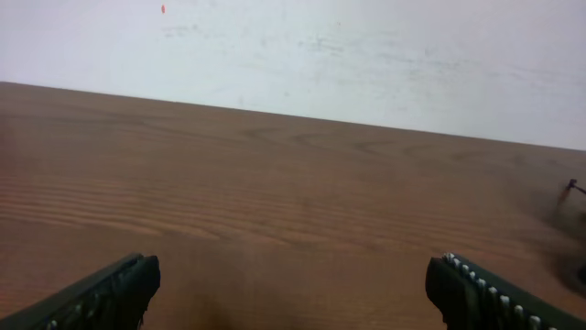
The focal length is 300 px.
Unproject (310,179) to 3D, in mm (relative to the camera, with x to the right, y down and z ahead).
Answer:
(22, 19, 420)

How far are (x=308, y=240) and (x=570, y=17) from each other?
0.608 metres

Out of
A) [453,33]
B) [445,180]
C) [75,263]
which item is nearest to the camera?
[75,263]

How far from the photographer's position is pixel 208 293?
255 mm

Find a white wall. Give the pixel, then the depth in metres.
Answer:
(366, 55), 0.530 metres

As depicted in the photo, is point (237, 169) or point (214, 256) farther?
point (237, 169)

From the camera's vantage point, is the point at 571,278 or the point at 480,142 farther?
the point at 480,142

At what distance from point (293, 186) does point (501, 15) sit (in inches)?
18.55

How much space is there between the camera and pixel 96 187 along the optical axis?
1.131 ft

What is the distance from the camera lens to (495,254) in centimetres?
34.7

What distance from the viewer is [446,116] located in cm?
59.7

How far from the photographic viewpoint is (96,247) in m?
0.276

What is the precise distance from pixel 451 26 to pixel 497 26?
8.3 centimetres

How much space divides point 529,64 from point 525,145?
181mm

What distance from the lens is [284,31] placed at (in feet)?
1.658

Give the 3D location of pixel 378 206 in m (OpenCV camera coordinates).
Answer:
(0.109, 0.054, 0.390)

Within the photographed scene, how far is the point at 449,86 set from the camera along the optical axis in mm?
566

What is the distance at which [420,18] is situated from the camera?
19.82 inches
